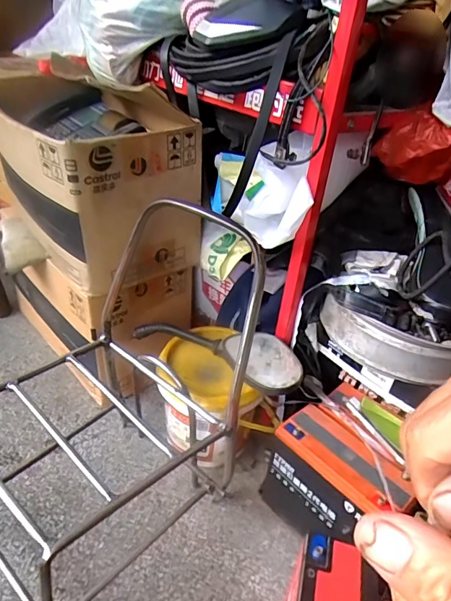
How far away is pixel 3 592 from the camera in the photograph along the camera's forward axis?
0.556 m

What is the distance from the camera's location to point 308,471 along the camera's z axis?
0.590 m

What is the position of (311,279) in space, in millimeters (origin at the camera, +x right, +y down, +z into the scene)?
(132, -32, 688)

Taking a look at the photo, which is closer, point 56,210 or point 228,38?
point 228,38

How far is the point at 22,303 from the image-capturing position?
39.65 inches

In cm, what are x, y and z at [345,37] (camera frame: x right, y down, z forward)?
(13.2, -28.8, 48.7)

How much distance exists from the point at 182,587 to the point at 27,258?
1.821ft

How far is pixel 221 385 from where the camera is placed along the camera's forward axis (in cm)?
67.1

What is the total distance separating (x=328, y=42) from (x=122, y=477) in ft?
2.215

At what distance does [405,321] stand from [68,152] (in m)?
0.493

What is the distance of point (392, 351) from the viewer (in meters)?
0.591

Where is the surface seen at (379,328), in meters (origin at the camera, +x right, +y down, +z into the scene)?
(0.204, 0.037, 0.589)

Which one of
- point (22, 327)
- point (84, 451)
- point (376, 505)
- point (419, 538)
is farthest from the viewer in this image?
point (22, 327)

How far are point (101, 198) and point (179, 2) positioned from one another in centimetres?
29.8

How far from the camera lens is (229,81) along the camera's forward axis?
59.2cm

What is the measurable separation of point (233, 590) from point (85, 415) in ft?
1.253

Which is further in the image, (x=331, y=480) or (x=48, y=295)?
(x=48, y=295)

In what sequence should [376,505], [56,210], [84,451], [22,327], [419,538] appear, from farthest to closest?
[22,327] > [84,451] > [56,210] > [376,505] > [419,538]

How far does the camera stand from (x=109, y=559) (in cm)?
60.4

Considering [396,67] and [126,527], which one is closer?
[396,67]

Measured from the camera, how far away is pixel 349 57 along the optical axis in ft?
1.642

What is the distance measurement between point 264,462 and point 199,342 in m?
0.235

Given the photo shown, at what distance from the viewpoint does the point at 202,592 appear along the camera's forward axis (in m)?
0.579
